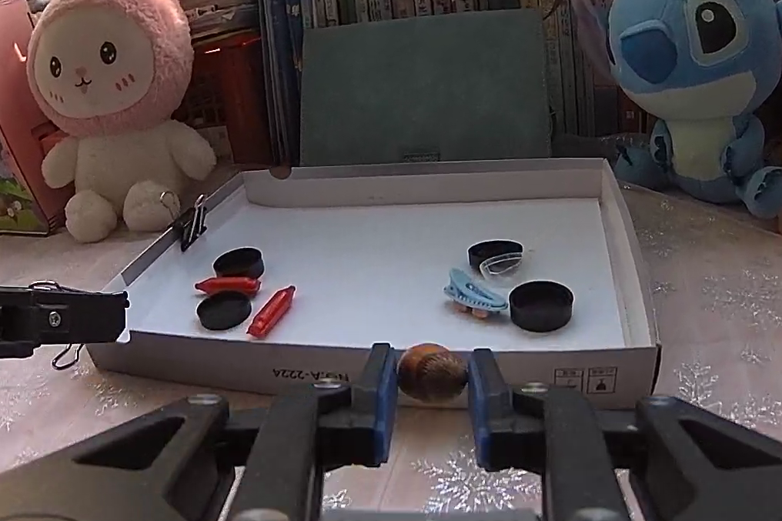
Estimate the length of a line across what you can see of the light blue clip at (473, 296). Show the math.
Real size ≈ 3.2 cm
Edge pixels: (450, 281), (498, 313)
Size in pixels = √((498 - 450)² + (313 - 281)²) = 58 px
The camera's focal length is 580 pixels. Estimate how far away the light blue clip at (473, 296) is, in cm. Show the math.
Distance = focal length · real size / size in pixels = 580 · 3.2 / 58 = 32.0 cm
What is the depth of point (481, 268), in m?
0.342
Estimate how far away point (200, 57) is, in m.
0.516
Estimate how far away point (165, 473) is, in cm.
6.3
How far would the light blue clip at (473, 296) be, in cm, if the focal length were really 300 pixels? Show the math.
Distance = focal length · real size / size in pixels = 300 · 3.2 / 58 = 16.6 cm
